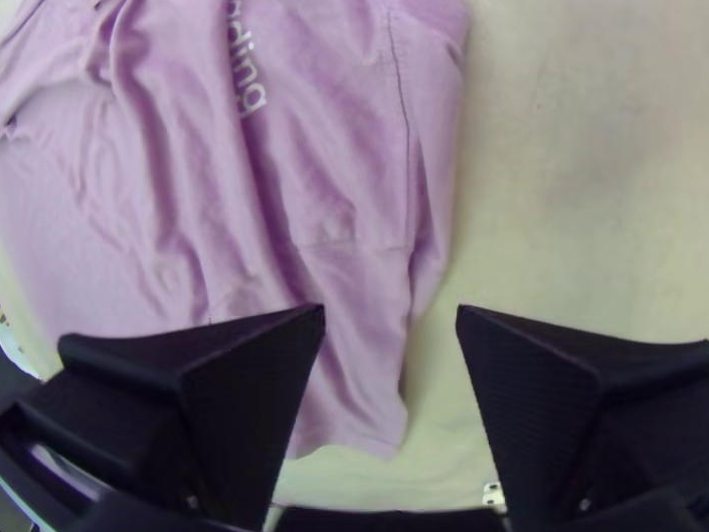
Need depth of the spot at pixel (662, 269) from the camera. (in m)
approx. 0.13 meters
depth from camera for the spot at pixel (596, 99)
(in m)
approx. 0.11 meters
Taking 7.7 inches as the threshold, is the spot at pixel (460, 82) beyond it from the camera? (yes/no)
no
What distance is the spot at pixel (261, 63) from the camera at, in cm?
approx. 13 centimeters
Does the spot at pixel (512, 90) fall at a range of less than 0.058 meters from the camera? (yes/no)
no
